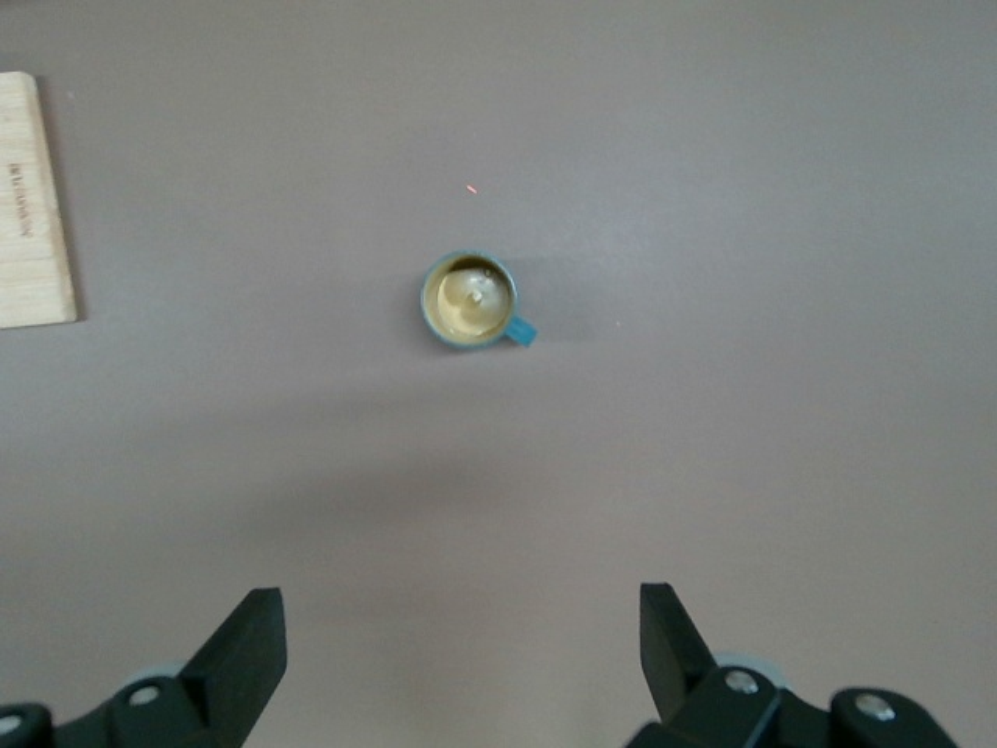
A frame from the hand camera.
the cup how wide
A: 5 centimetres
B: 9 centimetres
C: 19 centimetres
B
